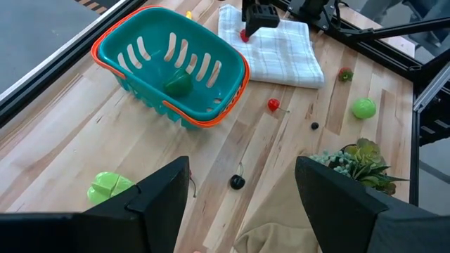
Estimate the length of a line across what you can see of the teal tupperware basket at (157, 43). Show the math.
Physical size: about 22.8 cm
Edge pixels: (117, 24), (228, 103)
Apparent size = sqrt((228 - 117)^2 + (103 - 24)^2) = 136 px
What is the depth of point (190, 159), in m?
0.41
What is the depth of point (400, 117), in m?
0.59
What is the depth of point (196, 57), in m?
0.50
